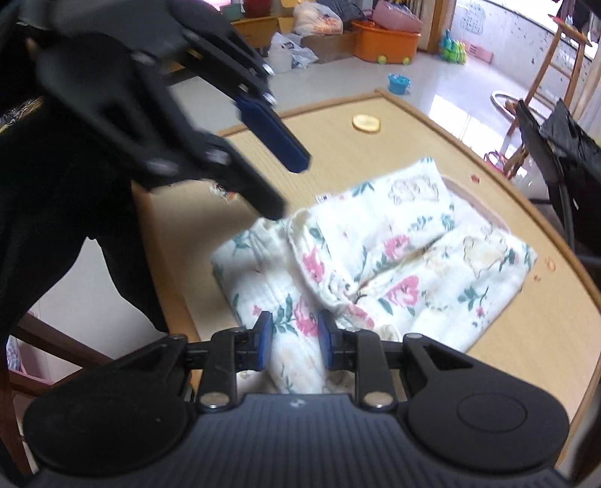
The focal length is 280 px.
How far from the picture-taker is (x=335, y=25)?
1432mm

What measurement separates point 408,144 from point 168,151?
0.994 ft

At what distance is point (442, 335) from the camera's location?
0.18 meters

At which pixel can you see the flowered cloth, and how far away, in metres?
(376, 263), 0.205 metres

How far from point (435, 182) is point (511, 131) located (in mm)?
1682

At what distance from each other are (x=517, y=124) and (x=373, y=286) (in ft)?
6.09

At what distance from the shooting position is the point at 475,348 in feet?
0.58

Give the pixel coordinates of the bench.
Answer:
[545,319]

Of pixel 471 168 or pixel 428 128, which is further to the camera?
pixel 428 128

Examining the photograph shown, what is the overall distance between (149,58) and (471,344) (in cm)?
27.5

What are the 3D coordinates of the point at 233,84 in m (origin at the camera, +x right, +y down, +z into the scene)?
(-0.037, -0.099, 0.142)

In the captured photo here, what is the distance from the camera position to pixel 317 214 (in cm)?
22.2

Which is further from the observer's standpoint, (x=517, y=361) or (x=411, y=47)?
(x=411, y=47)

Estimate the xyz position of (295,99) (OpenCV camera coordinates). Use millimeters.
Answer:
(1, -783, 1289)

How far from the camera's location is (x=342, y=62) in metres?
1.66

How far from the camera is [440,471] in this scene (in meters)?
0.03

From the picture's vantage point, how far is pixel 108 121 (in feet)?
0.29

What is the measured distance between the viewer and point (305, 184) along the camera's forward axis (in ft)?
0.88

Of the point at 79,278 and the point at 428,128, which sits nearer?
the point at 428,128
